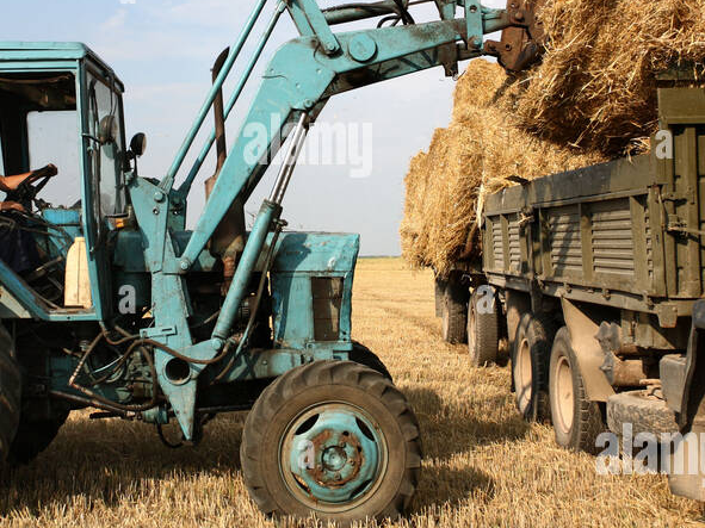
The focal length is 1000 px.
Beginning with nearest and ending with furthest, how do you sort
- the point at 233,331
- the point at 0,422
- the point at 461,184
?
the point at 0,422
the point at 233,331
the point at 461,184

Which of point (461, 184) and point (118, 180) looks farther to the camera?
point (461, 184)

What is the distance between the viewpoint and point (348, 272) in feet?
21.4

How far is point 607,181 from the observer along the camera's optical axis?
21.0 feet

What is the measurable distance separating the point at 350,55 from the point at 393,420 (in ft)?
6.97

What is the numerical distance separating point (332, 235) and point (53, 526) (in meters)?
2.43

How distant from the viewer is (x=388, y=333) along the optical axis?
16601 mm

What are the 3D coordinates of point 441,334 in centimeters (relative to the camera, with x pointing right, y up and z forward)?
(145, -113, 1650)

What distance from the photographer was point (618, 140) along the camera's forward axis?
6944 millimetres

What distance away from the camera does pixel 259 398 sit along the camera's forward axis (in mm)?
5564

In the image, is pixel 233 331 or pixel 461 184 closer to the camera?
pixel 233 331

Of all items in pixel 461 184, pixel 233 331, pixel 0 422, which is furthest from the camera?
pixel 461 184

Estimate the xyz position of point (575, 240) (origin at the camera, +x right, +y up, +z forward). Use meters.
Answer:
(1.64, 0.18, 7.48)

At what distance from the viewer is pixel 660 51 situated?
5782 millimetres

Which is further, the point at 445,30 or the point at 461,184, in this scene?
the point at 461,184

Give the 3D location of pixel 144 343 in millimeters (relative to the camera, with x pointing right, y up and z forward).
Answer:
(-1226, -468, 5875)

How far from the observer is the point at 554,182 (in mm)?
7824

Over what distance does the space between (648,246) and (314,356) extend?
6.79ft

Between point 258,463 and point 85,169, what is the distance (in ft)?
6.48

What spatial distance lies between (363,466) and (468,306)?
9042 millimetres

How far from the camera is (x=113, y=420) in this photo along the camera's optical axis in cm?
889

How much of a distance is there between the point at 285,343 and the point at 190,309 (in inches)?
25.7

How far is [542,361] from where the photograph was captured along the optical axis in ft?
28.7
